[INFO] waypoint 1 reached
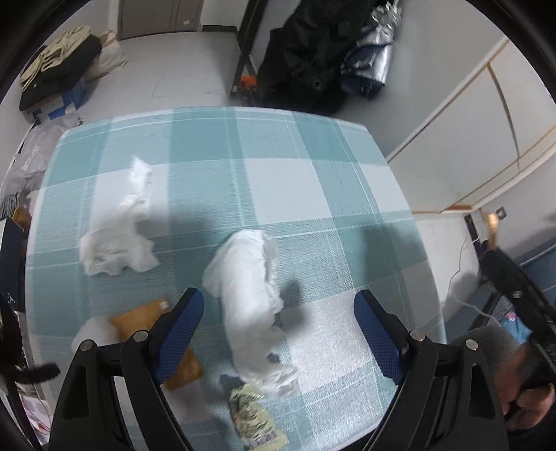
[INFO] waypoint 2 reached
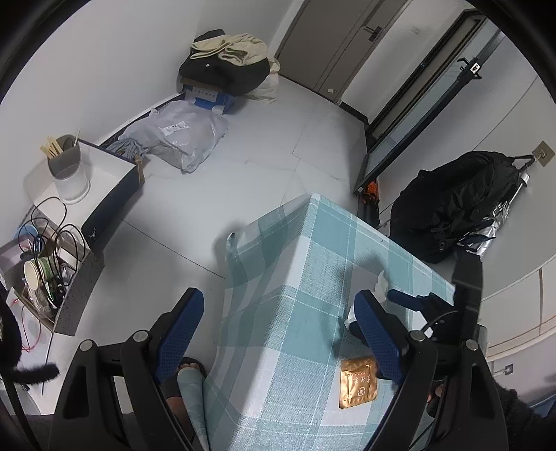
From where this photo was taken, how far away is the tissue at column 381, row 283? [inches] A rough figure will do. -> 11
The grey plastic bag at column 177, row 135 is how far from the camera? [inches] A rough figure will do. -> 26
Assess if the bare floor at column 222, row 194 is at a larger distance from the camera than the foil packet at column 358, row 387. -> Yes.
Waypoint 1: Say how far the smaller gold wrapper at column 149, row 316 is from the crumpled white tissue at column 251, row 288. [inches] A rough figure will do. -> 3
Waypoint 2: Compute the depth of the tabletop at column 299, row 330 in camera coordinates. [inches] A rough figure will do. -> 8
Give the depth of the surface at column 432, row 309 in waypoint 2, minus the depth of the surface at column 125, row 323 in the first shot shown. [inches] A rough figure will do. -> 4
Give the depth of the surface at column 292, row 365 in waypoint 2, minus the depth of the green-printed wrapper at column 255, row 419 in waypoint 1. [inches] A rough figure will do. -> 3
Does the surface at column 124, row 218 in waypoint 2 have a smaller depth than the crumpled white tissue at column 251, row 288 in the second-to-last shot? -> No.
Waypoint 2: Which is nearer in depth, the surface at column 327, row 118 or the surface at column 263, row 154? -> surface at column 263, row 154
